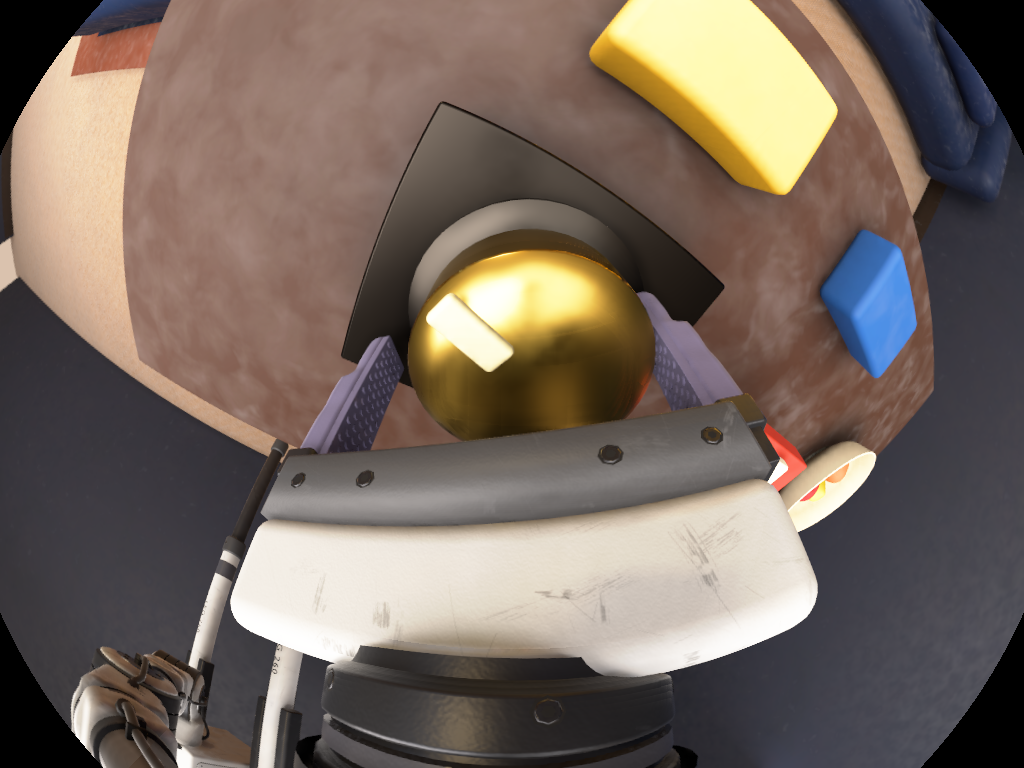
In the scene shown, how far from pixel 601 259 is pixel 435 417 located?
8.5cm

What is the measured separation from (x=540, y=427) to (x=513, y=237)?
0.228ft

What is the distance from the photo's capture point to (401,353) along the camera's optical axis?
17.1 centimetres

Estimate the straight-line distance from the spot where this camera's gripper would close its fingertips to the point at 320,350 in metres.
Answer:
0.162

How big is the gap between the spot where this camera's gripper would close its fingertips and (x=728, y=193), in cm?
16.5

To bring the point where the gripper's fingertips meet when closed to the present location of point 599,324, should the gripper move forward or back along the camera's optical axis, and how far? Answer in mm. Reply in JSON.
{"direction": "back", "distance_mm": 51}

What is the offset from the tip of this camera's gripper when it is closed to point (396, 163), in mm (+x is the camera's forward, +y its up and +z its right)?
(1, 98, -63)

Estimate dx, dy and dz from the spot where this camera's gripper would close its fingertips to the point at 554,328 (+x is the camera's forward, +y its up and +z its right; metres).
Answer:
(-0.050, -0.007, 0.014)

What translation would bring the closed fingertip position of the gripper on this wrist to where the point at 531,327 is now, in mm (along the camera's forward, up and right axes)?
(-50, -7, 7)

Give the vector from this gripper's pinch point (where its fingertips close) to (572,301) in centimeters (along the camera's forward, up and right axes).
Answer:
(-5.6, 0.0, 1.9)

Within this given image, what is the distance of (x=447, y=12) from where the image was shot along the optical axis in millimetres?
96

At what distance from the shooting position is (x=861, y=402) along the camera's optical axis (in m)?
0.270

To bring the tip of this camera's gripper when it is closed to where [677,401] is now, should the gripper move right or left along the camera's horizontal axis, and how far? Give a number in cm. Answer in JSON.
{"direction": "right", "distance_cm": 5.4}

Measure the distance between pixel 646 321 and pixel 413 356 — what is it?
0.264 ft

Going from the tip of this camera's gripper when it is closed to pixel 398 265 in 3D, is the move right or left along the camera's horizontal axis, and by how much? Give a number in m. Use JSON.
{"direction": "left", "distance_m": 0.050}

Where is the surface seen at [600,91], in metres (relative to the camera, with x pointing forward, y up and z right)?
(0.127, 0.154, 0.047)

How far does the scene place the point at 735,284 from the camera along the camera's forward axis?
194 mm

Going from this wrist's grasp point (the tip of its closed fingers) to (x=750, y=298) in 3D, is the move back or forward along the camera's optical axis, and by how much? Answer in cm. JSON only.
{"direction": "forward", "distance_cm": 4.9}

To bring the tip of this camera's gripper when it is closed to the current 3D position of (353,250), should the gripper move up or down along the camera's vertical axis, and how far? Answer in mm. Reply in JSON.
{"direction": "up", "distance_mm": 59}

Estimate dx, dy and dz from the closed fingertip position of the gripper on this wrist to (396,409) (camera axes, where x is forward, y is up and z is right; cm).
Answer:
(11.1, -4.4, -9.2)
